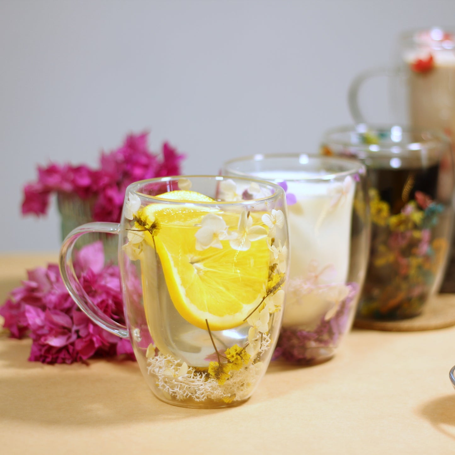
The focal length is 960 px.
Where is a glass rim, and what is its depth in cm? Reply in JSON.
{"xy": [205, 203], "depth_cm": 46.9}
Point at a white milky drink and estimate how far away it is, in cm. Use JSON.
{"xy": [315, 243], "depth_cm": 54.2}
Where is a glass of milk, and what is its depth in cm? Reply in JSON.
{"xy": [316, 247], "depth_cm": 54.2}
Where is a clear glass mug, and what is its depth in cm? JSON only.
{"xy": [196, 283], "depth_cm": 47.3}
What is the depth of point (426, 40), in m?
0.673
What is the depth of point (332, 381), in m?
0.542
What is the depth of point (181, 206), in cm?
47.1
